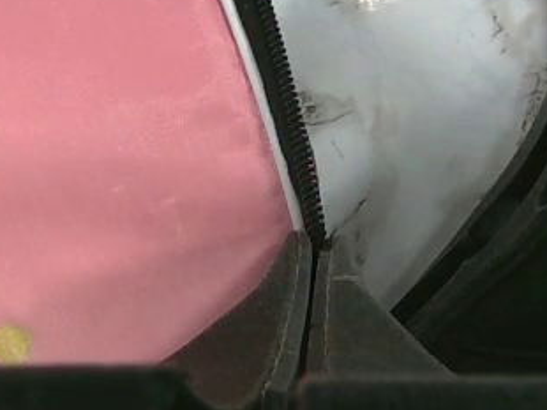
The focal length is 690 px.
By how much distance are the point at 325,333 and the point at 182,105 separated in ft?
0.272

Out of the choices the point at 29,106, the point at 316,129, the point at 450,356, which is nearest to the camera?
the point at 450,356

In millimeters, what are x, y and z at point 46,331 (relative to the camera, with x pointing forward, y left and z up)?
(166, 52, -29)

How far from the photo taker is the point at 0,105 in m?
0.169

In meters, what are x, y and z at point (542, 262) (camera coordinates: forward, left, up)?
(0.130, -0.052, -0.011)

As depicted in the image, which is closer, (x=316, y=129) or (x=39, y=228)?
(x=39, y=228)

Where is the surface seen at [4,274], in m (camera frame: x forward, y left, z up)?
(0.166, 0.061, -0.016)

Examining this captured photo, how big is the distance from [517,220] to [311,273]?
0.150 ft

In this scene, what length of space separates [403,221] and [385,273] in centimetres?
1.7

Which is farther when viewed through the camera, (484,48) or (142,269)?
(484,48)

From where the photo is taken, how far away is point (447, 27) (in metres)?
0.223

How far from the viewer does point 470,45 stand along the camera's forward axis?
0.737 ft

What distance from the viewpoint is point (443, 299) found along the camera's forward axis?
148 millimetres

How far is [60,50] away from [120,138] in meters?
0.026

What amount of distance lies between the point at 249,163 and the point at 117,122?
0.033 m

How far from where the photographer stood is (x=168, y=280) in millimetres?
161

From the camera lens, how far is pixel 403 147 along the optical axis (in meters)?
0.216

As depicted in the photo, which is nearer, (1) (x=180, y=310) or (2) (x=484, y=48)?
(1) (x=180, y=310)

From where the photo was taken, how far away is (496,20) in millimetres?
228

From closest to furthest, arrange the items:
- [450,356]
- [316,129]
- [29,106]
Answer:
[450,356] < [29,106] < [316,129]

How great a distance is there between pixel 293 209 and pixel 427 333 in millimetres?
39

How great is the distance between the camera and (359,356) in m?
0.085

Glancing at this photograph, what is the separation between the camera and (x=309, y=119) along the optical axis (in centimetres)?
21.0
